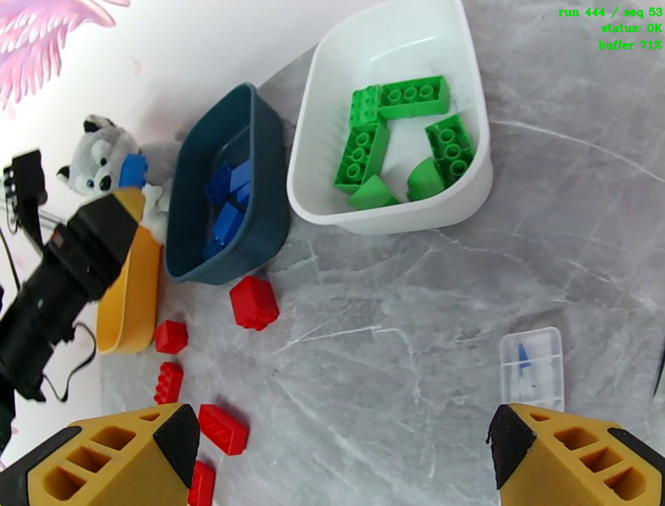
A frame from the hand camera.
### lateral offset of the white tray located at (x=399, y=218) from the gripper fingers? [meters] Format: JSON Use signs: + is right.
{"right_m": 0.035}

